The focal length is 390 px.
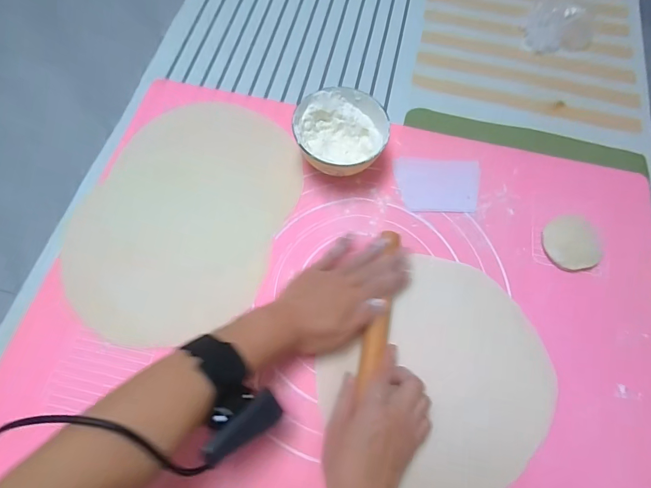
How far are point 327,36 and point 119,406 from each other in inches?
22.79

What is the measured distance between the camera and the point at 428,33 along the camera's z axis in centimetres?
63.1

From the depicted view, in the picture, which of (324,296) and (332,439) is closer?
(332,439)

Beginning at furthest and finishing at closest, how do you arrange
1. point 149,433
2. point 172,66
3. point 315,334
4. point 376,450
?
point 172,66 > point 315,334 > point 376,450 > point 149,433

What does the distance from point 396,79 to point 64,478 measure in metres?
0.587

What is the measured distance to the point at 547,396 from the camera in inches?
16.15

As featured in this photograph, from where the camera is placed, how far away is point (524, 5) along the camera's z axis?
621 millimetres

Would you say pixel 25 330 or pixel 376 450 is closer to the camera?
pixel 376 450

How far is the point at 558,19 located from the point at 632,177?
27.9 cm

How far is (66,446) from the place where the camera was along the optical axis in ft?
0.786

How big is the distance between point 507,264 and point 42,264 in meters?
0.555

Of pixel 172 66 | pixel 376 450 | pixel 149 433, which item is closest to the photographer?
pixel 149 433

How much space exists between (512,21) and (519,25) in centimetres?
1.3

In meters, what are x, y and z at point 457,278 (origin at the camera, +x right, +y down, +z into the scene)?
(0.159, 0.041, 0.461)

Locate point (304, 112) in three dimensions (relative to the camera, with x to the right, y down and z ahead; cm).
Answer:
(-2.5, -16.5, 48.9)

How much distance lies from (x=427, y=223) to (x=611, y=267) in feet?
0.754

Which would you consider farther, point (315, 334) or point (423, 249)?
point (423, 249)

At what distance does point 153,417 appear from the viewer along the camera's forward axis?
0.274 meters

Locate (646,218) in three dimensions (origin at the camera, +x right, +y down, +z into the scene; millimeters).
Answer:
(415, -33, 488)

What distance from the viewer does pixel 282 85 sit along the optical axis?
0.577 metres

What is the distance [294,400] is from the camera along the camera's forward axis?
40.8 centimetres

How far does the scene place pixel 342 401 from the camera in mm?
373

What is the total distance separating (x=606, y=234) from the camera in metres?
0.477
